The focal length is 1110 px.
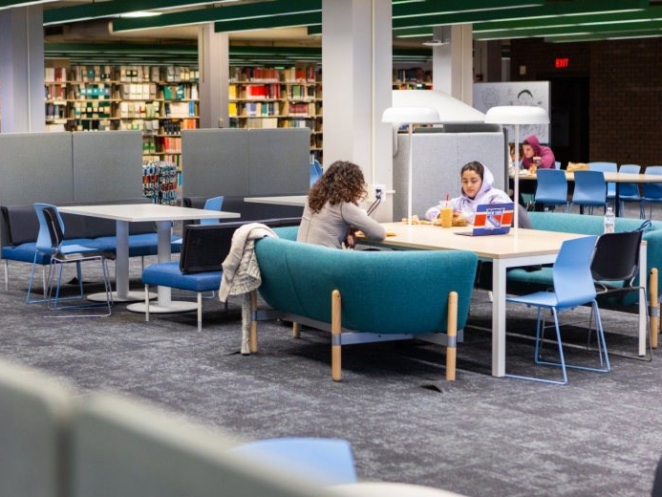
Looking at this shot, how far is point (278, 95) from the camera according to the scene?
21.4 metres

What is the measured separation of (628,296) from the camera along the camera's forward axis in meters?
6.93

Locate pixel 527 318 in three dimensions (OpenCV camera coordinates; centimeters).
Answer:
(146, 52, 824)

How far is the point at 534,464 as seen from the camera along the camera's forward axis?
4.59 metres

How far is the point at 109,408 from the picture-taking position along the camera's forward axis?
3.42 feet

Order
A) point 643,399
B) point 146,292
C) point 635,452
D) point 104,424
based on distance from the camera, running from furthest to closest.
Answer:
1. point 146,292
2. point 643,399
3. point 635,452
4. point 104,424

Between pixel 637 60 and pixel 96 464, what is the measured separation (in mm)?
20062

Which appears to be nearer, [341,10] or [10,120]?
[341,10]

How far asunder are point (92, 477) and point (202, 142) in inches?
408

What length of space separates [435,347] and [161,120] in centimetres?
1444

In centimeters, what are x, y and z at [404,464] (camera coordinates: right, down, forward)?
(30, 89, 459)

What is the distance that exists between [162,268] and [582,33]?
35.3 feet

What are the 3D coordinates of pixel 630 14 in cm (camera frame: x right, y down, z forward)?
(382, -298, 1419)

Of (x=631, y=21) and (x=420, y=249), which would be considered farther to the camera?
(x=631, y=21)

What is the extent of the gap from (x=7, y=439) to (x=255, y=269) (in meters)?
5.50

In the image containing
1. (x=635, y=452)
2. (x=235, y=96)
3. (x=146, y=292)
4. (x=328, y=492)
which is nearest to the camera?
(x=328, y=492)

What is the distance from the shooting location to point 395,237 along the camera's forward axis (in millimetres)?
7052

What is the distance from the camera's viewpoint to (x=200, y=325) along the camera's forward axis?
769 cm

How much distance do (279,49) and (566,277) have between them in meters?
16.3

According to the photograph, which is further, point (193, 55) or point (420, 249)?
point (193, 55)

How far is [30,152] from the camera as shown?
34.1 ft

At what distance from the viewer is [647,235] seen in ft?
23.0

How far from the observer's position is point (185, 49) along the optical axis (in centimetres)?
2103
